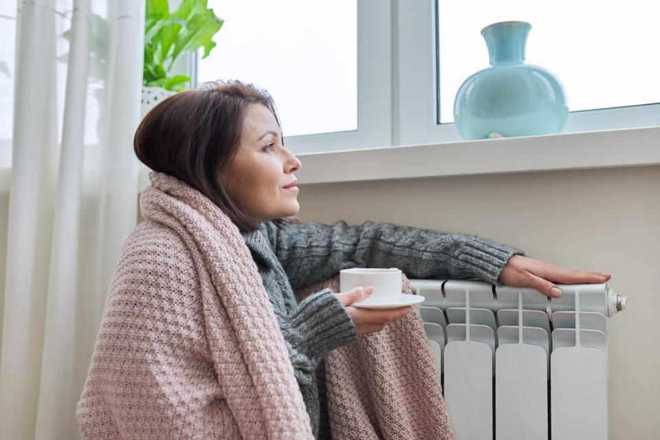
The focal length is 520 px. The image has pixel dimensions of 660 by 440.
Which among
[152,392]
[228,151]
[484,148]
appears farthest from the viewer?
[484,148]

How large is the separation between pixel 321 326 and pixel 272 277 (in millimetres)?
161

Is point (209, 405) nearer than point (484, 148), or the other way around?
point (209, 405)

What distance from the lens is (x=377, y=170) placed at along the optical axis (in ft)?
3.69

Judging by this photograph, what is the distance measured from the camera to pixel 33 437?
1.11 meters

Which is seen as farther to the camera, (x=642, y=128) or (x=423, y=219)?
(x=423, y=219)

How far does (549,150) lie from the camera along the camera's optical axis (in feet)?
3.19

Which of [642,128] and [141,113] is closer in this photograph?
[642,128]

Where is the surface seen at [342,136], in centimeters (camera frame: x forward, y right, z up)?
(134, 3, 21)

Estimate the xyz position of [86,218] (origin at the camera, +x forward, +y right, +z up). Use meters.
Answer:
(1.16, -0.54, 0.00)

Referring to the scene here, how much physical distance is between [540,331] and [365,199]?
1.58 feet

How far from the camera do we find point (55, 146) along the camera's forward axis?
1155 millimetres

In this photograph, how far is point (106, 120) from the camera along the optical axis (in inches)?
46.1

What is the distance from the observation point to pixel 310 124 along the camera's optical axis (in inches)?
55.1

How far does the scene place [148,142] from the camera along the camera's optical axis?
2.77 ft

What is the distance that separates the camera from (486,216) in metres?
1.09

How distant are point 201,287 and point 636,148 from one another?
2.53 ft

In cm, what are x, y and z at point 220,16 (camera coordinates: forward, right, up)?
(152, -32, 59)

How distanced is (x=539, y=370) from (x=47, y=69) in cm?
116

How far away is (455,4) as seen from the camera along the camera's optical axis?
125 centimetres

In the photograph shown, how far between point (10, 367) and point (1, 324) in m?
0.16

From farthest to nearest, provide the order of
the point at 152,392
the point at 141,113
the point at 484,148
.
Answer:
the point at 141,113, the point at 484,148, the point at 152,392

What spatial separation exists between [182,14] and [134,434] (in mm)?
1045
